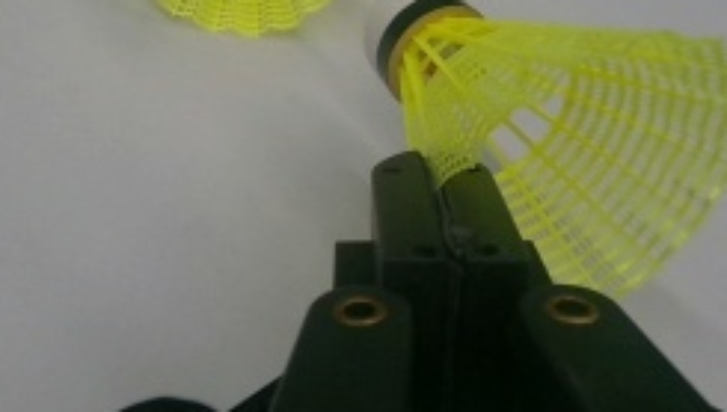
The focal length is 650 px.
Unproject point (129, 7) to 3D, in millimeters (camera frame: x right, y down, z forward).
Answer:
(-71, -61, 193)

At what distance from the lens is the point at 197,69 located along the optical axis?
0.603ft

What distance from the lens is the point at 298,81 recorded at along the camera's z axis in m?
0.189

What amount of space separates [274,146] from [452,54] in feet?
0.228

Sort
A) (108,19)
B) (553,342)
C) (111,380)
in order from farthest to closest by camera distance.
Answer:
(108,19) > (111,380) > (553,342)

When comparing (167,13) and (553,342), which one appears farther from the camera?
(167,13)

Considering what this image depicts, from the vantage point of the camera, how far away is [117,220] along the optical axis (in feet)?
0.498

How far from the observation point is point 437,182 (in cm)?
10.0

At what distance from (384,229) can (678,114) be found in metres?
0.061

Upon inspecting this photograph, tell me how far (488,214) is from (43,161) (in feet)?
0.385

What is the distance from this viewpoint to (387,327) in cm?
6.9

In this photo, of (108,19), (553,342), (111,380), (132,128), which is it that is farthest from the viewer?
(108,19)

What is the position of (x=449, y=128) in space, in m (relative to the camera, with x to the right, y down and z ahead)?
(0.015, -0.014, 0.112)

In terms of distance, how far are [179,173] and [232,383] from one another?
56mm

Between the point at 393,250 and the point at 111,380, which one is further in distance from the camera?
the point at 111,380

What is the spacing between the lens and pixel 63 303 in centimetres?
13.8

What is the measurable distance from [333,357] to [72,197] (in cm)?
11.2

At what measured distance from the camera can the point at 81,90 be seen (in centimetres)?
17.1

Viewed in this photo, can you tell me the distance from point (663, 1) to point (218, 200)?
202 millimetres

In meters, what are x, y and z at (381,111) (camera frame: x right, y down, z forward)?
(0.005, -0.028, 0.189)

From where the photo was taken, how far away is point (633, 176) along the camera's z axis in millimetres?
122

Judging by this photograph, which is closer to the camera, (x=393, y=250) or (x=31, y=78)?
(x=393, y=250)

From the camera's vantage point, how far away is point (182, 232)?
15.4 centimetres
